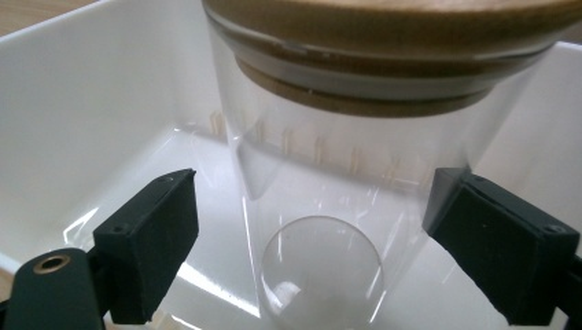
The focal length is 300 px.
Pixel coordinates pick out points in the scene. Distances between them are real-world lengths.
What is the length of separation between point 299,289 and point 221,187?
7.7 cm

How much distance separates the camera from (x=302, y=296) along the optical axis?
0.138m

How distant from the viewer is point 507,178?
156 millimetres

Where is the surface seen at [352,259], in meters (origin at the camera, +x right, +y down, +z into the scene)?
(0.030, 0.046, 0.147)

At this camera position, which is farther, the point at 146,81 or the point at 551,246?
the point at 146,81

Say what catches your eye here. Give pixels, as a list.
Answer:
- glass jar (343, 200)

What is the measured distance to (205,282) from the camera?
0.143 metres

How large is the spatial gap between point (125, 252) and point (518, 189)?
0.179 meters

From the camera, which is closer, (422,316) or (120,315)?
(120,315)

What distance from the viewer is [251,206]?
6.80 inches

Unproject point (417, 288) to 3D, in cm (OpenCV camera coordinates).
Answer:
(6.0, 5.8, 14.0)

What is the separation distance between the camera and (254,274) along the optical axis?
0.478ft

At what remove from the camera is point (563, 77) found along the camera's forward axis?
13.0 centimetres

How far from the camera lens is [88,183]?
0.170 m

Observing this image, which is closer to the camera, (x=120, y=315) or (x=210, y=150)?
(x=120, y=315)

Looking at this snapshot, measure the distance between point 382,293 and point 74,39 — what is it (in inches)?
7.47

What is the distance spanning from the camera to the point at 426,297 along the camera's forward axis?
136 millimetres
